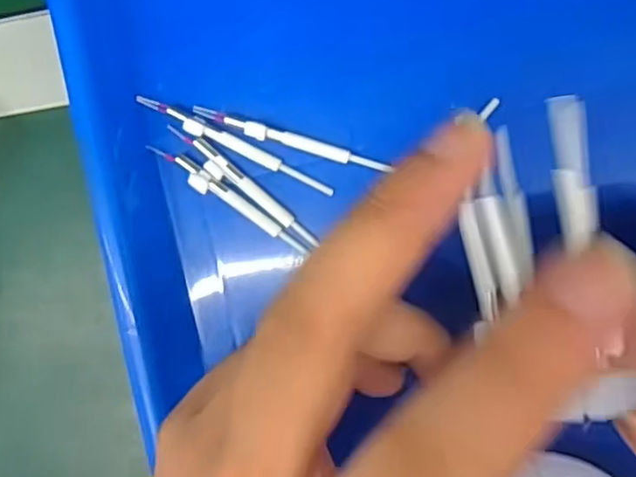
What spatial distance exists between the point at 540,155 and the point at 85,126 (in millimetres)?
169

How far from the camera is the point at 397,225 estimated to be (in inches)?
5.23

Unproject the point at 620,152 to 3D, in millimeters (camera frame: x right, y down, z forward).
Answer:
(107, -33, 242)

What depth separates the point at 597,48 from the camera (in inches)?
9.44

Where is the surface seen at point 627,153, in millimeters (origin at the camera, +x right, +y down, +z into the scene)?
(109, -33, 241)

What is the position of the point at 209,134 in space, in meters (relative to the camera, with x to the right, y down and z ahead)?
(-0.042, -0.040, 0.235)

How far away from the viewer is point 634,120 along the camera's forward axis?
0.239 metres

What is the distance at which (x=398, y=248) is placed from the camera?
0.437ft

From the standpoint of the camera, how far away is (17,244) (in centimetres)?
25.9

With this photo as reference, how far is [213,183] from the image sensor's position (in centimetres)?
23.8

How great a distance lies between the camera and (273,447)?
141 millimetres

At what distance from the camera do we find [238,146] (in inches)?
9.29

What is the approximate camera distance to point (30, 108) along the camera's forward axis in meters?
0.258
